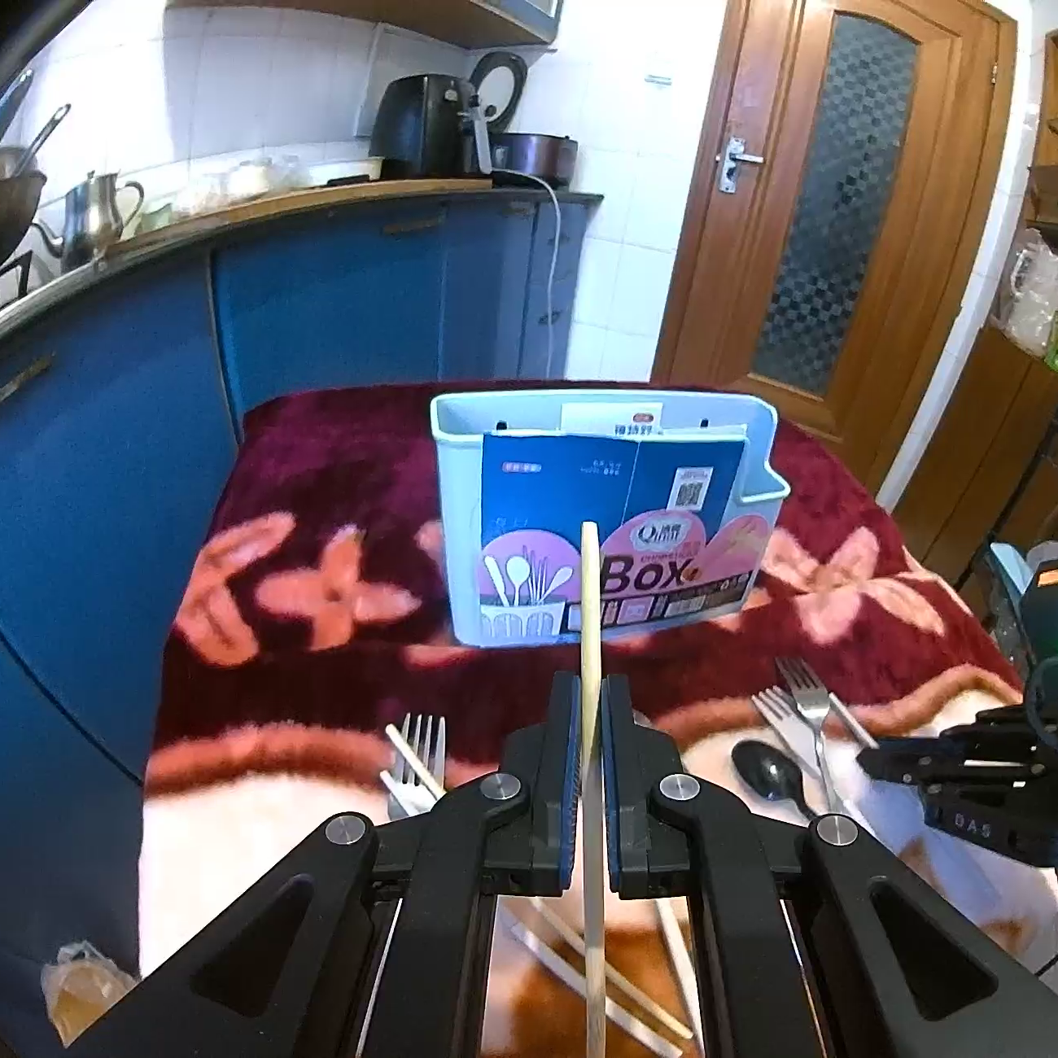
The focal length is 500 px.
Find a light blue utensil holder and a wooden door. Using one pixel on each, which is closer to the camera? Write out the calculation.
Light blue utensil holder: pixel (456, 489), depth: about 20.8 cm
Wooden door: pixel (835, 204), depth: about 103.5 cm
Compare the depths: 20.8 < 103.5
Closer: light blue utensil holder
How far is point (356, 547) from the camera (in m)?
0.294
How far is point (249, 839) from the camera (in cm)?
15.6
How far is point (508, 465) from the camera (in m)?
0.202
